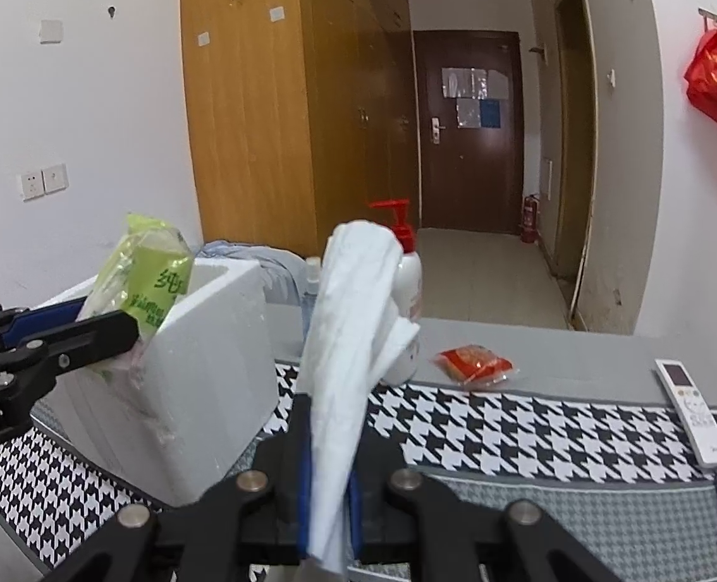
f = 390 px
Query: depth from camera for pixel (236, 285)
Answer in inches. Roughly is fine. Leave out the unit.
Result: 12
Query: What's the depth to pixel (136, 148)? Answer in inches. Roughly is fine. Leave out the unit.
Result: 49
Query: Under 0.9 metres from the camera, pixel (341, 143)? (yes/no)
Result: no
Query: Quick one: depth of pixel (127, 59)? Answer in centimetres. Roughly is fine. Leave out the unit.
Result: 108
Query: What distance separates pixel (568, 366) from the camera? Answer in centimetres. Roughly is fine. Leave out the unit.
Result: 43
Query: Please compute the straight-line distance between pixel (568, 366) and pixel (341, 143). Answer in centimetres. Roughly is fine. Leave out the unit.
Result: 152
